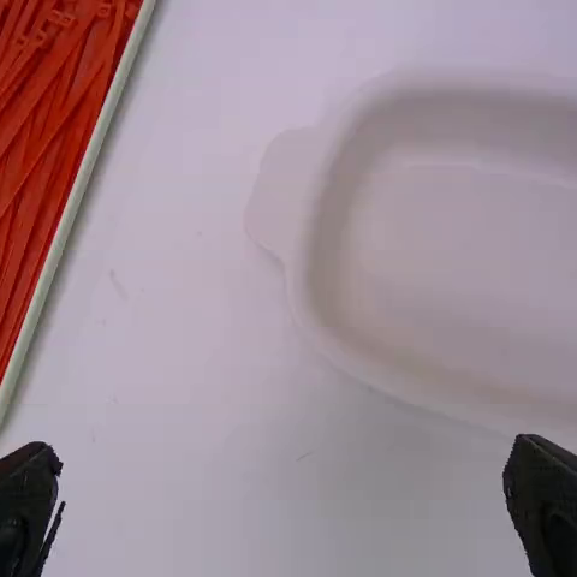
Input: How far away is the white shallow dish at pixel [464, 227] from the hand's fingertips?
(A) 29.8 cm
(B) 10.5 cm
(C) 50.0 cm
(D) 17.7 cm
Output: D
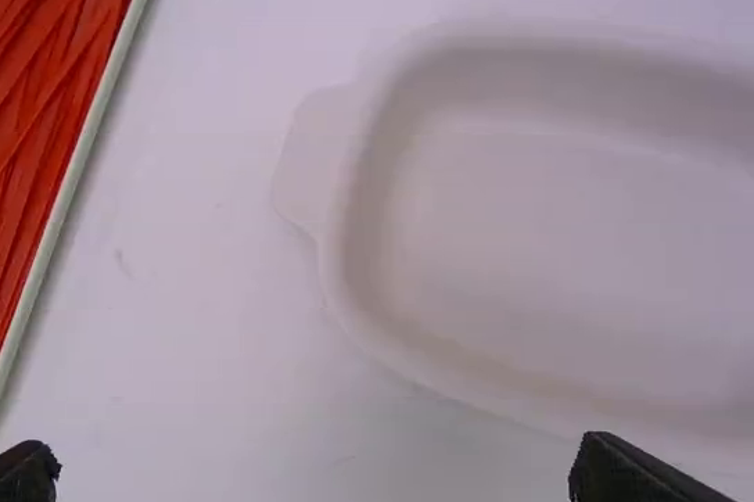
Input: How far away is the white shallow dish at pixel [524, 201] from the hand's fingertips?
(A) 10.8 cm
(B) 17.6 cm
Output: B
